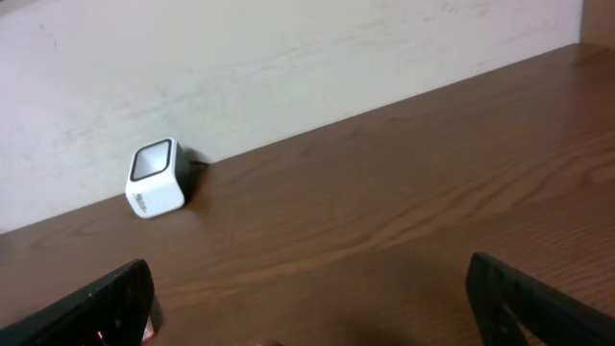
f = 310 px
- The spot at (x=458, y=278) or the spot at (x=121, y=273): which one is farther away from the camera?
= spot at (x=458, y=278)
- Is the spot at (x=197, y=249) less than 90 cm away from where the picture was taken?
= yep
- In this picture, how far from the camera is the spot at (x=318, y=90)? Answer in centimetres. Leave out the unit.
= 54.8
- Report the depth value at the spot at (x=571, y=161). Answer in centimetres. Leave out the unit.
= 32.6
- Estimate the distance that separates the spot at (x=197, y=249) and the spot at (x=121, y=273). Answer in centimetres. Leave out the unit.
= 34.3
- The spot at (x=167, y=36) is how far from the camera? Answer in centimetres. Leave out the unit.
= 49.4
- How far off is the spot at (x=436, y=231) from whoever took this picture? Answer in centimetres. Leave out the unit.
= 30.8
